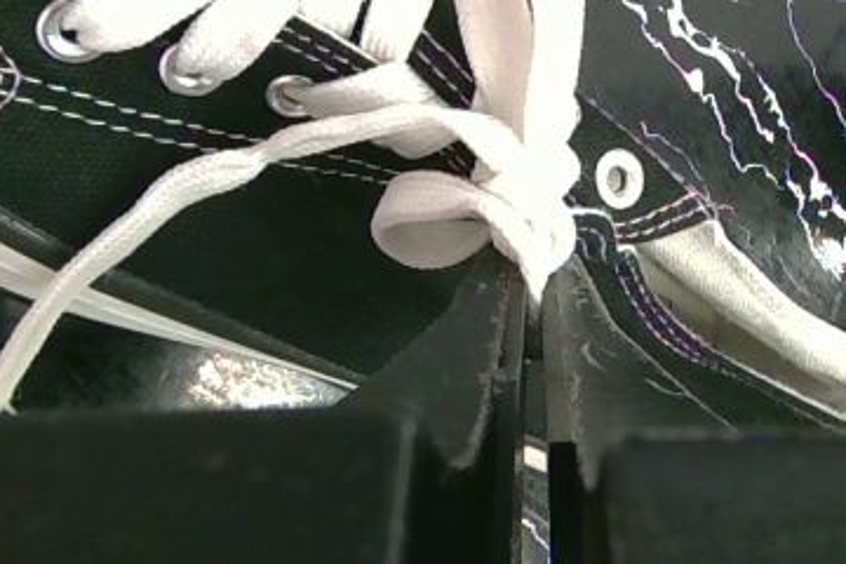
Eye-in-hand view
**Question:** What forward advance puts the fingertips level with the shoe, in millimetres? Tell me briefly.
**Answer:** 11mm forward.

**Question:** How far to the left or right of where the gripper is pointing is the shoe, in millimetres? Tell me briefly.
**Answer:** That's 67mm to the left.

